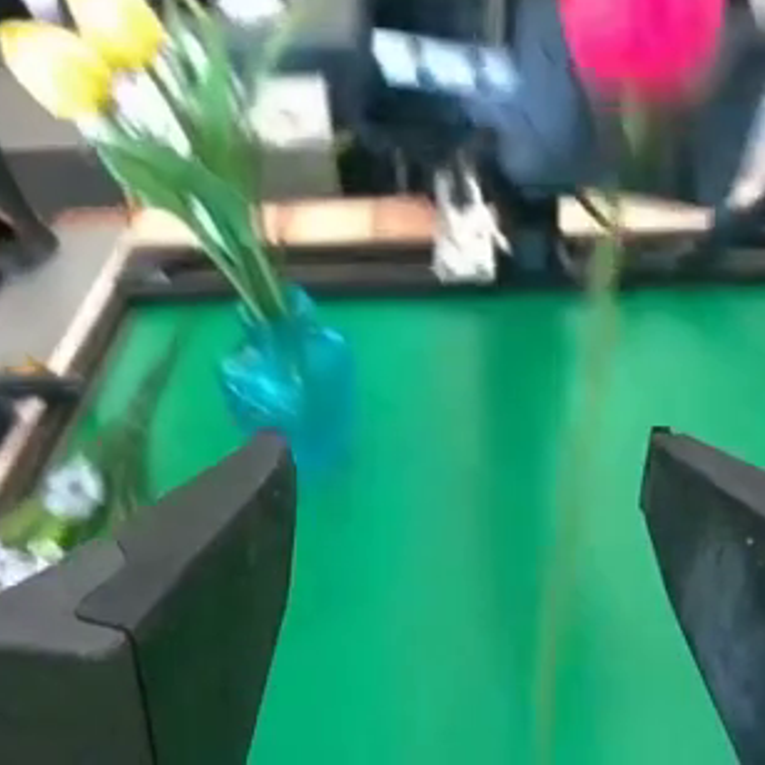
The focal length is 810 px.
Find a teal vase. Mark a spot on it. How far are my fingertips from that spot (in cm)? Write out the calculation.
Where the fingertips would meet: at (478, 465), depth ≈ 11.0 cm
Teal vase: at (287, 365), depth ≈ 50.0 cm
Forward = object depth - fingertip depth = 50.0 - 11.0 = 39.0 cm
Right of the fingertips ≈ -8.1 cm
Down from the fingertips ≈ 0.6 cm
Straight-line distance = sqrt(forward^2 + right^2 + down^2) = sqrt(39.0^2 + (-8.1)^2 + 0.6^2) = 39.8 cm
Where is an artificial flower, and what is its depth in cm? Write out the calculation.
Position in the image: (56, 66)
Edge pixels: (28, 90), (81, 38)
Size in pixels = sqrt((81 - 28)^2 + (90 - 38)^2) = 74 px
Actual size ≈ 3.2 cm
Depth = focal length * actual size / size in pixels = 810 * 3.2 / 74 = 35.0 cm
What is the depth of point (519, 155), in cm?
25.3
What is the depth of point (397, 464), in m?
0.56
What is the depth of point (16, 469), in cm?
55.7
